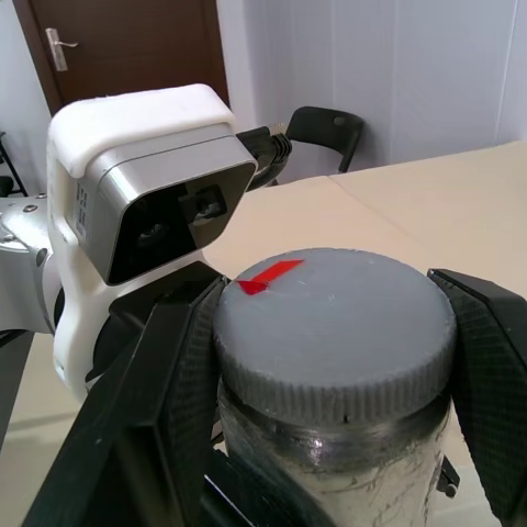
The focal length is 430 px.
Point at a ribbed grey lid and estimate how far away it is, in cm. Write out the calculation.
Position in the image: (346, 340)
Endpoints: (215, 337), (453, 337)
Size in pixels = 453 − 215 = 238 px
Physical size ≈ 4.4 cm
Distance = focal length × physical size ÷ size in pixels = 430 × 4.4 ÷ 238 = 7.9 cm
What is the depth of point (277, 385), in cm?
7.1
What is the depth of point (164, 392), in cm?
6.1
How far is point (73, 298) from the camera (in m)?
0.13
